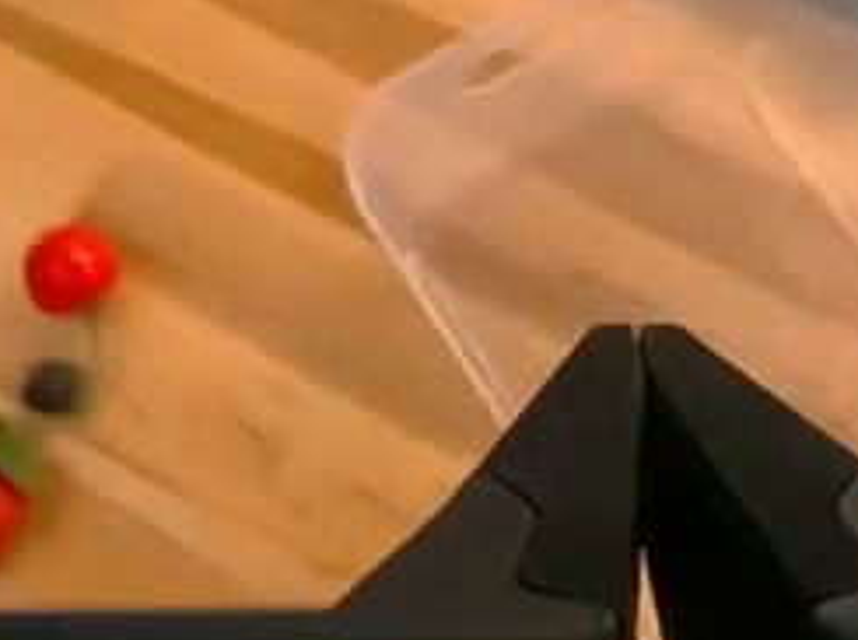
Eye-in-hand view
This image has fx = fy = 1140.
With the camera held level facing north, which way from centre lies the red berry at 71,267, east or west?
west
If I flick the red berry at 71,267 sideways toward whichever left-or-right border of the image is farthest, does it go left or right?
right
